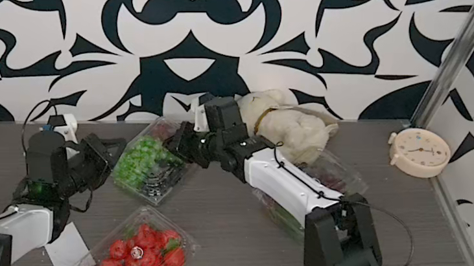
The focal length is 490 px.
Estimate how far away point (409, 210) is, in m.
1.082
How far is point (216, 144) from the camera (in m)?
0.885
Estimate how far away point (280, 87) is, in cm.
120.0
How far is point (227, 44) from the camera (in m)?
1.106
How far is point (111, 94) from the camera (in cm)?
120.2
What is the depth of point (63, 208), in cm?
76.6
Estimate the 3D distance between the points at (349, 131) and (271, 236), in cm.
35.6
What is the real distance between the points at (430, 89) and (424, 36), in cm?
15.2
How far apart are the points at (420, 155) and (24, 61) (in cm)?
94.0
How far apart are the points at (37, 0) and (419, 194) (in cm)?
93.6
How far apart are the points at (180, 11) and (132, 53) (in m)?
0.146
